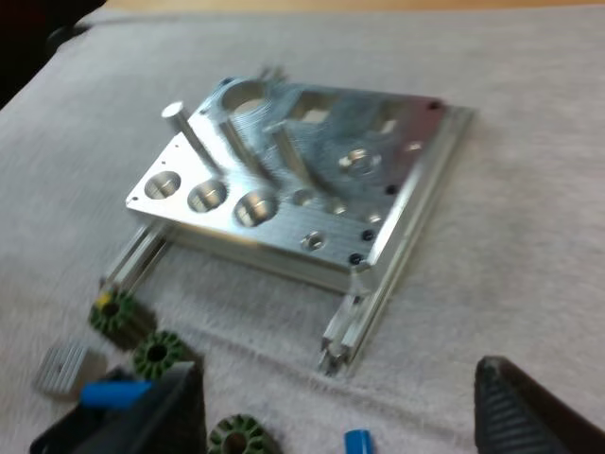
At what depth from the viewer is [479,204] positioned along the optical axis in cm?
48.3

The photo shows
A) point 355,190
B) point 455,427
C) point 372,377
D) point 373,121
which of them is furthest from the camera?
point 373,121

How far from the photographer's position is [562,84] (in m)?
0.540

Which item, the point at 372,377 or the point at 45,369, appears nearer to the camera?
the point at 372,377

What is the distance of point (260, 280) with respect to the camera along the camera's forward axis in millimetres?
498

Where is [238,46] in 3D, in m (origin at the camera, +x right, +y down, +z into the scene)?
(-0.091, -0.242, 0.738)

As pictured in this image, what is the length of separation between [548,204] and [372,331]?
17.5cm

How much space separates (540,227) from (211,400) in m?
0.288

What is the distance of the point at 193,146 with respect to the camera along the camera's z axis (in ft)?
1.758

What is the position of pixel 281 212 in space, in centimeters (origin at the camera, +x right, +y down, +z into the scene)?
(-2.3, -1.9, 46.1)

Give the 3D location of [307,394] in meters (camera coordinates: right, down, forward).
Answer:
(-0.001, 0.116, 0.423)

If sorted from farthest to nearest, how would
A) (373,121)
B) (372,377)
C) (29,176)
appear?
1. (29,176)
2. (373,121)
3. (372,377)

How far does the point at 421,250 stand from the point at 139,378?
0.820 feet

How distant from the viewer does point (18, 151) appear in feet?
2.387

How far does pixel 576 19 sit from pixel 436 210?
0.277 meters

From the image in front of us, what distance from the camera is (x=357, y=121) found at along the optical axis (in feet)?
1.644

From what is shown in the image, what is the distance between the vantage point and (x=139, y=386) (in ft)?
1.382

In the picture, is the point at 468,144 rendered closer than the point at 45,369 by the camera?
No

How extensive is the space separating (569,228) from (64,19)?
91.4 centimetres

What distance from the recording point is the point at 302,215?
17.82 inches

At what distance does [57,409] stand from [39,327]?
94 mm

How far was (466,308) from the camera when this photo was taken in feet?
1.408

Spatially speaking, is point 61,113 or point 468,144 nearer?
point 468,144
